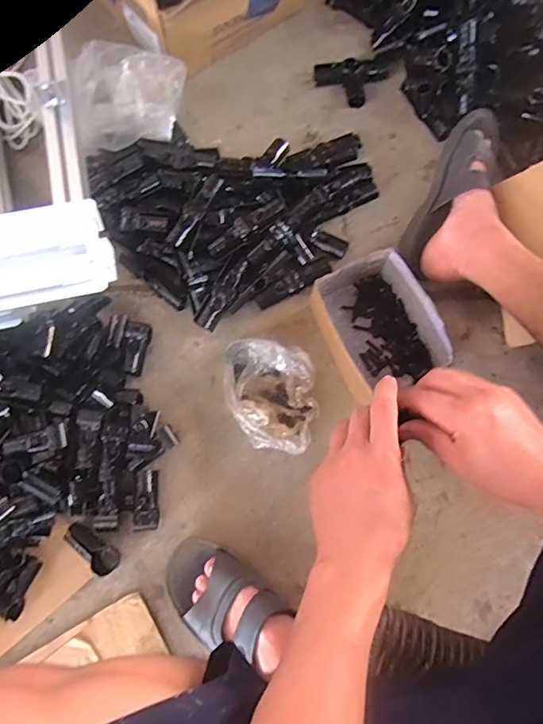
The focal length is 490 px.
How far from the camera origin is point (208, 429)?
0.732 m

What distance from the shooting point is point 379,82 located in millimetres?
917

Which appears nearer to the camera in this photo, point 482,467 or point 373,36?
point 482,467

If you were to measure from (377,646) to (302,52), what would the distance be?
3.362ft

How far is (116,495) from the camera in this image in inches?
26.92

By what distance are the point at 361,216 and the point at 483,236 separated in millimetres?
221

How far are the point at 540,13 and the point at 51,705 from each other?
111.7 cm

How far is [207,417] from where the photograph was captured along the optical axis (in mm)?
736

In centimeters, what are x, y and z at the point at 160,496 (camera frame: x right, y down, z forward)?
(-15.9, 19.4, 70.1)

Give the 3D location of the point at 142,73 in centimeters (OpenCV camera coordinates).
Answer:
(-22.1, -49.5, 83.5)

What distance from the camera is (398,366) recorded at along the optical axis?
74.4 cm

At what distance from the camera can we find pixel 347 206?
0.809 metres

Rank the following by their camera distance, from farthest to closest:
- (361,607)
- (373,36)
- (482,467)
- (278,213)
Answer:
(373,36), (278,213), (482,467), (361,607)

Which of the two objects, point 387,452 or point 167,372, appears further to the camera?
point 167,372

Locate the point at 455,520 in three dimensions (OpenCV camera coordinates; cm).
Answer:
(25.8, 22.3, 68.5)

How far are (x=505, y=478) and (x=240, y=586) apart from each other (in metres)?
0.389

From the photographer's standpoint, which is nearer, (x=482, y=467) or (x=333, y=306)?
(x=482, y=467)

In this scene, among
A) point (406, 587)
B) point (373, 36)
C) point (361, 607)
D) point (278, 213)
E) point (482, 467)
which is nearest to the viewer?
point (361, 607)

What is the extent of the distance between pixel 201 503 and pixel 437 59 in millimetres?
820

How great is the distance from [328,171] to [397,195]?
0.129 metres

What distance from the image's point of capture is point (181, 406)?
743 millimetres

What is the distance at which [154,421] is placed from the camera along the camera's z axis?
0.717m

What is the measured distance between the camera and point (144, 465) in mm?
710
